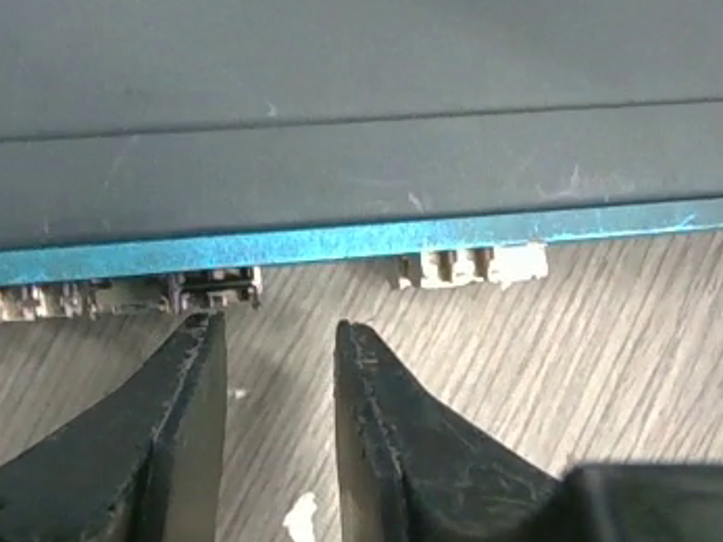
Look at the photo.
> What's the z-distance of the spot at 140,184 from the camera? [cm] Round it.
about 13 centimeters
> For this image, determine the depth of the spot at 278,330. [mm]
about 174 millimeters
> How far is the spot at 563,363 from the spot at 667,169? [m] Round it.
about 0.05 meters
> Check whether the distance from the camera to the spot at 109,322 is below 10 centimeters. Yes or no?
no
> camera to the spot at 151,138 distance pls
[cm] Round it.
about 13 centimeters
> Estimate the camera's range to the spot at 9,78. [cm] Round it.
about 13 centimeters
